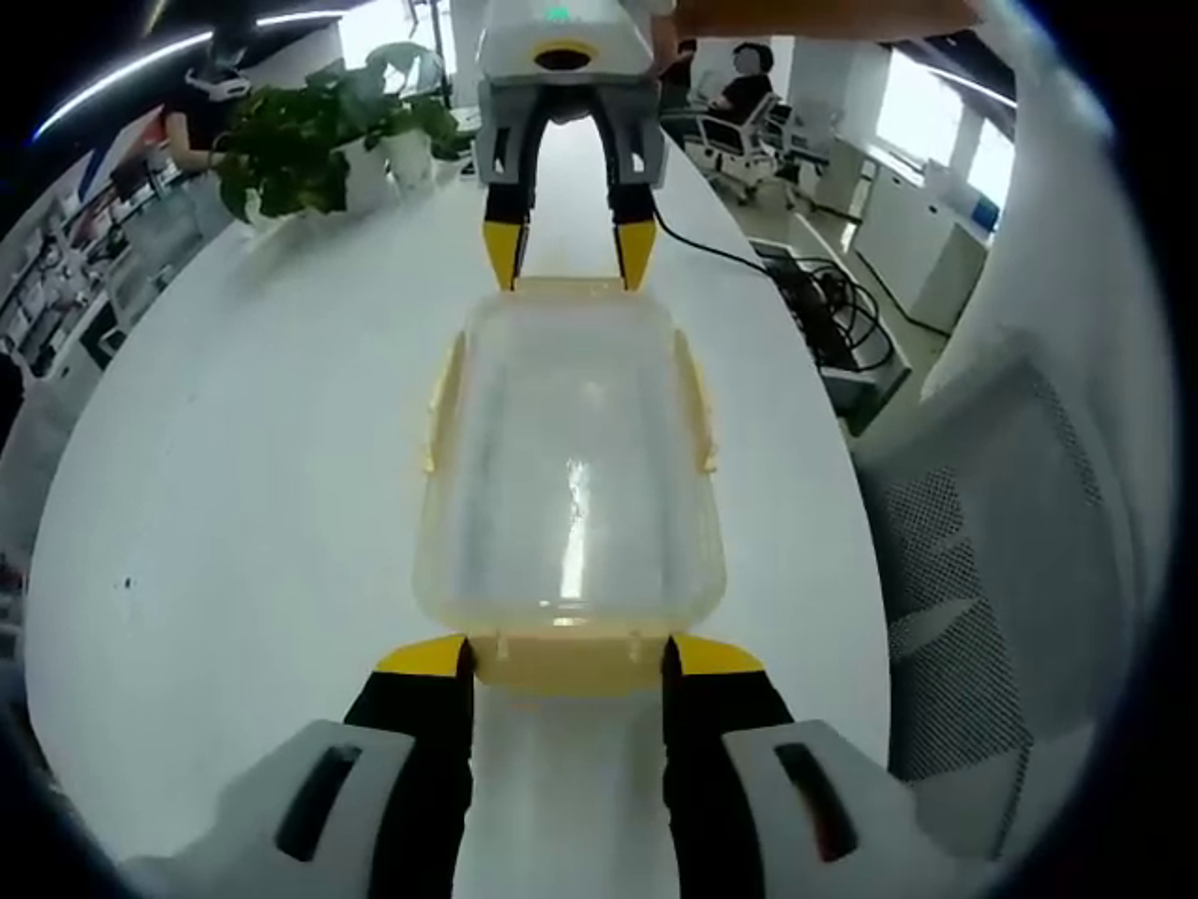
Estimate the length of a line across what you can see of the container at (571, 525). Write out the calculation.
Physical size ≈ 15.3 cm
Edge pixels: (429, 464), (707, 480)
Size in the image = √((707 - 429)² + (480 - 464)²) = 278 px
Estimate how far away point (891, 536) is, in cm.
20.8
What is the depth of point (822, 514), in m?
0.21
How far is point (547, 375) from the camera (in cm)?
23.3
